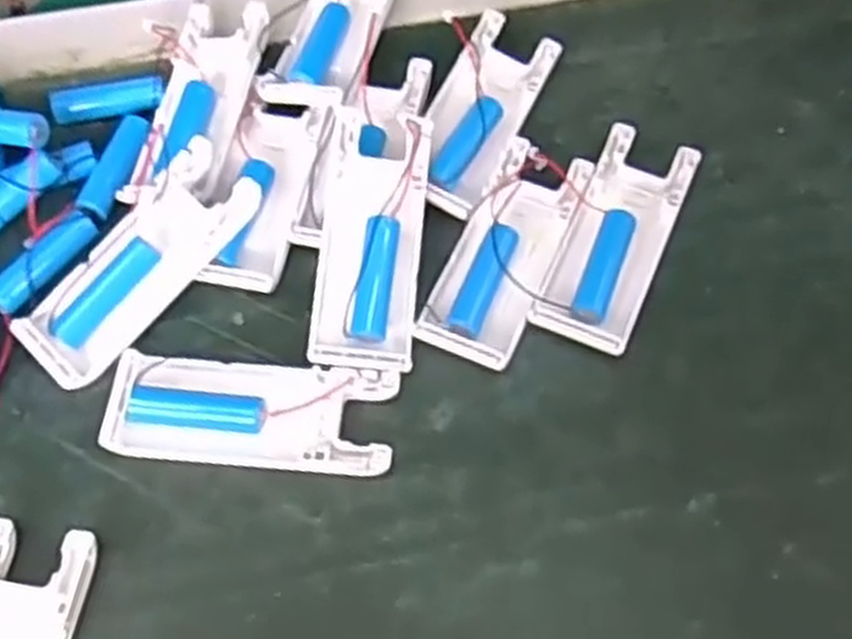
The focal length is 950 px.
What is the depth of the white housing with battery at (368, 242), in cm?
37.8
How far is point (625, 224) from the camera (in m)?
0.384
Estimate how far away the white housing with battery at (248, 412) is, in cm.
35.3
